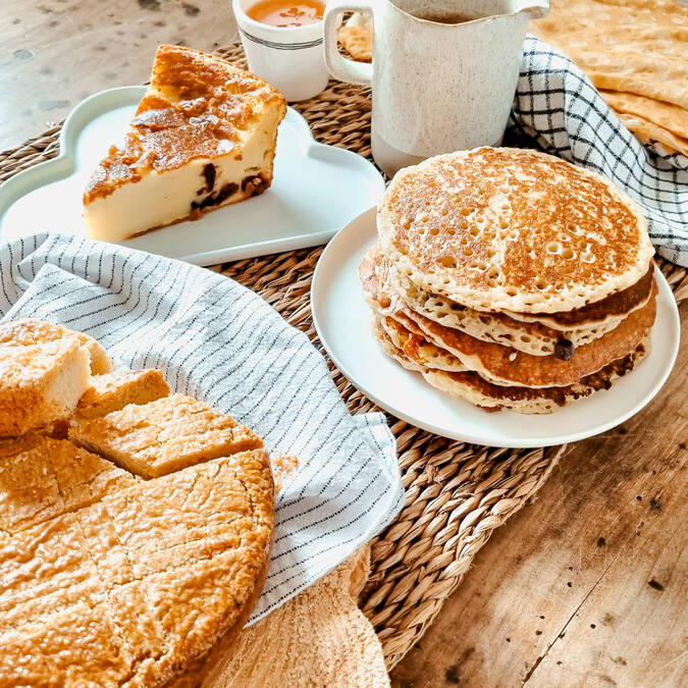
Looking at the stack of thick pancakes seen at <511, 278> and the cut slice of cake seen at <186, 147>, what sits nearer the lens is the stack of thick pancakes.
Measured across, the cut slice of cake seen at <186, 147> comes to 7 centimetres.
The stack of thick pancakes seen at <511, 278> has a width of 13 centimetres.
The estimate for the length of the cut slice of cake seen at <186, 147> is 12 centimetres.
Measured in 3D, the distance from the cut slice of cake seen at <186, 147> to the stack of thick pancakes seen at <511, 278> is 21 centimetres.
